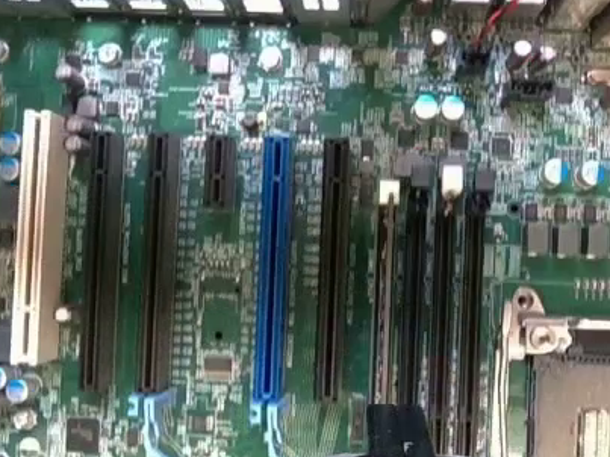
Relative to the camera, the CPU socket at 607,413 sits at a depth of 19.6 centimeters.
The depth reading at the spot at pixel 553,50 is 19.6 centimeters.
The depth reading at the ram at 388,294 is 20.6 centimeters.
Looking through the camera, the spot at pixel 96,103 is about 22.1 centimeters away.
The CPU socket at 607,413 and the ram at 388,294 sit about 8.7 centimeters from each other.
